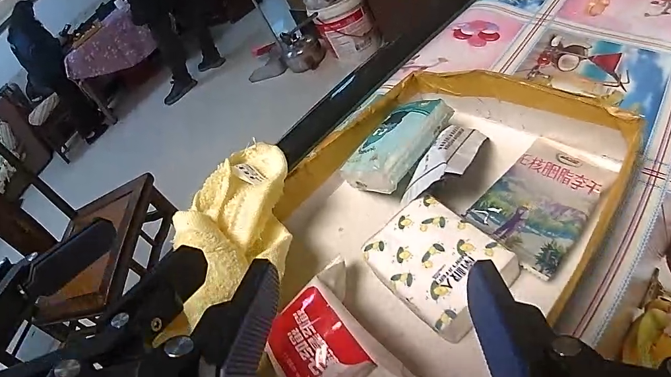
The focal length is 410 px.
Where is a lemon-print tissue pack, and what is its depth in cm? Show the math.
Location: (437, 263)
Opposite edges: (403, 303), (472, 224)
Size in the image = √((472 - 403)² + (303 - 224)²) = 105 px
Real size ≈ 5.4 cm
Distance from the camera = focal length × real size / size in the image = 410 × 5.4 / 105 = 21.1 cm
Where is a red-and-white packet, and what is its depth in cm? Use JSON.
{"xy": [322, 348], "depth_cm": 17.6}
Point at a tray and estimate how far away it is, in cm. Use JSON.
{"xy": [622, 171], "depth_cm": 17.5}
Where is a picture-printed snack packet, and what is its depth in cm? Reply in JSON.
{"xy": [543, 203], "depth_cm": 21.3}
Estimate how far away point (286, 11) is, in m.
2.803
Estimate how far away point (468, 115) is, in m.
0.300
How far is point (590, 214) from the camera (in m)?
0.193
